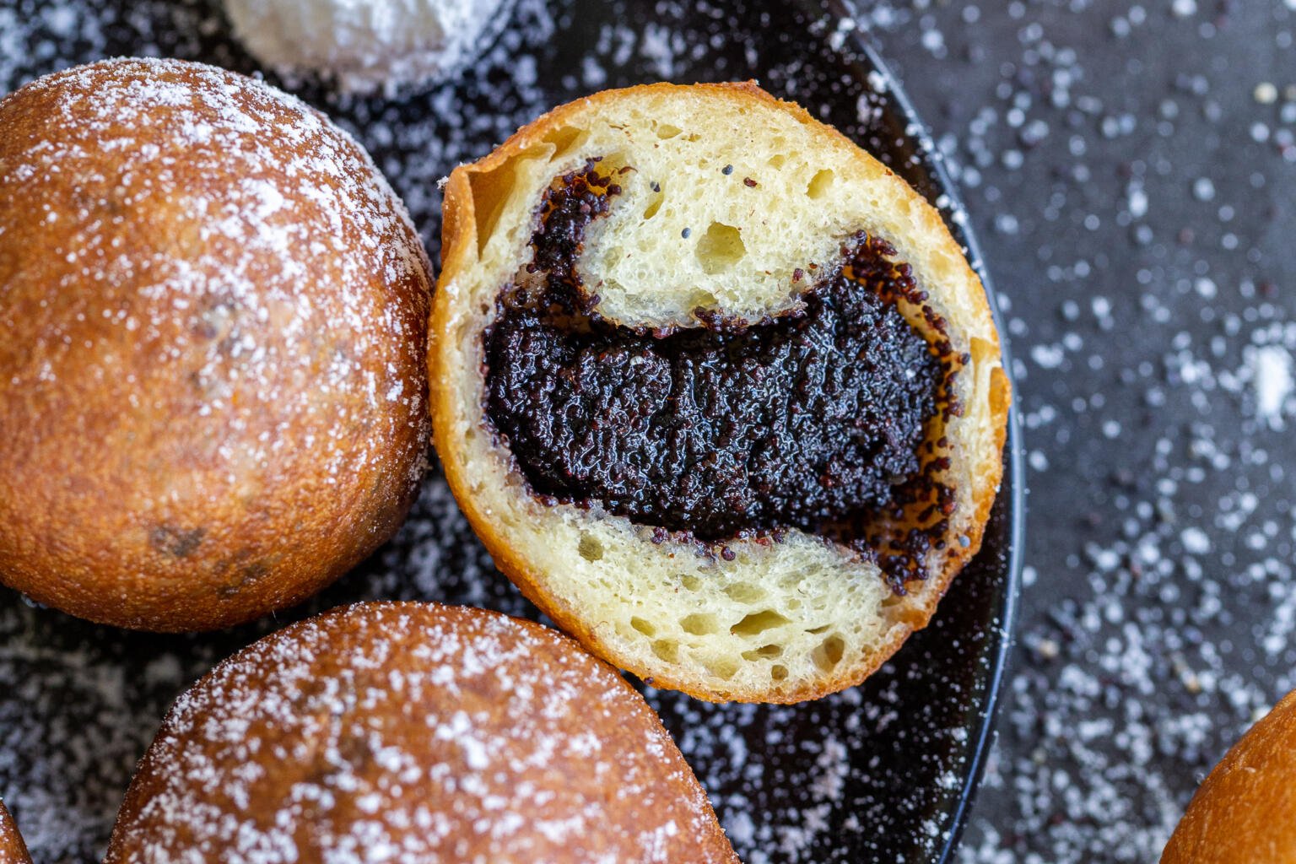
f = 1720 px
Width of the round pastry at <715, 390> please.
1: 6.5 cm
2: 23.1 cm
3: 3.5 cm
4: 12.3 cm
1

